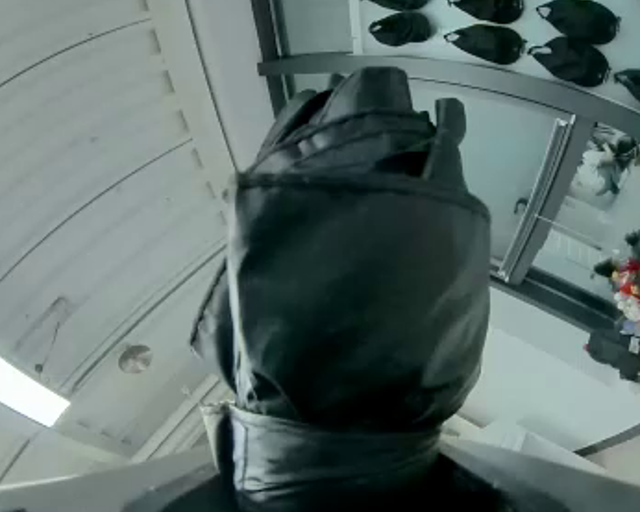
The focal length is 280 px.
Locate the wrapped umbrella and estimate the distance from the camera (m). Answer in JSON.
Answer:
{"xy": [357, 267], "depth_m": 0.066}

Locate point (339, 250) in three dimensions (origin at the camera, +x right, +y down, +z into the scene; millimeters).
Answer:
(5, -1, 66)

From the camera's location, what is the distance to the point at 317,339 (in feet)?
0.221

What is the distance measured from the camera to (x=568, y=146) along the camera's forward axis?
0.849 metres

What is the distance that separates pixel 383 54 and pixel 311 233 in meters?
1.439

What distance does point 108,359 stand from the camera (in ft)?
5.566

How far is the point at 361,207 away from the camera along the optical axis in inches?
2.56

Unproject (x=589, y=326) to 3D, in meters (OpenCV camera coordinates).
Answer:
(1.469, 0.321, 1.108)

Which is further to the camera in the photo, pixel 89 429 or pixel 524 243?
pixel 89 429

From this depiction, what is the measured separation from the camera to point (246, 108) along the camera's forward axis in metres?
1.652

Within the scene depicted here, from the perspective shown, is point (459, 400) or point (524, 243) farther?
point (524, 243)

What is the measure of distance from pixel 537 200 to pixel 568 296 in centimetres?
68.3

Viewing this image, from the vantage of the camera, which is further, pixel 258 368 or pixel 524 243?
pixel 524 243

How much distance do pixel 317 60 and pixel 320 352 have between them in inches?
64.73

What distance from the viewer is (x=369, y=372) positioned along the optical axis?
0.216 ft

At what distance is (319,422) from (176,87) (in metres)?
2.074

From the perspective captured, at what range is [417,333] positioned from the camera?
0.068 m

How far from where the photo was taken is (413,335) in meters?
0.067
